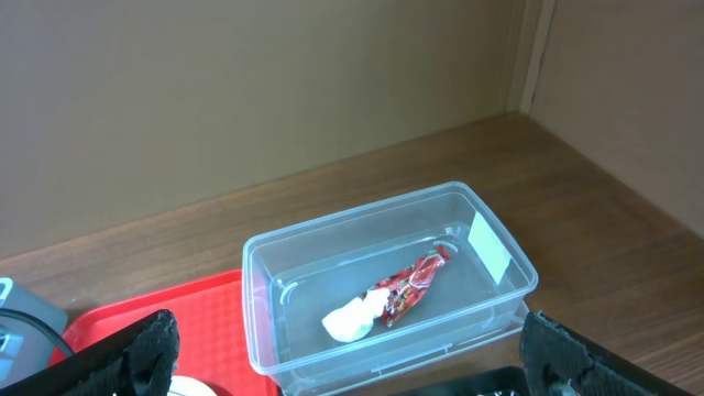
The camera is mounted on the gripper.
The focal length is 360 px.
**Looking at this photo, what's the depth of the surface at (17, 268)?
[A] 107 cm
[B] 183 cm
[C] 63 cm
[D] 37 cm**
[C]

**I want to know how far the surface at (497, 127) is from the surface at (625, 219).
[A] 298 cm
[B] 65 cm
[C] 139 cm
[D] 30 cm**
[D]

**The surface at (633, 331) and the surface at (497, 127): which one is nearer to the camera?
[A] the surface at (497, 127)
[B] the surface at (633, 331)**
[B]

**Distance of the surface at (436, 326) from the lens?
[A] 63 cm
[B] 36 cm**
[B]

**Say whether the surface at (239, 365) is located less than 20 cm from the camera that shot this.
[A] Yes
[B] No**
[B]

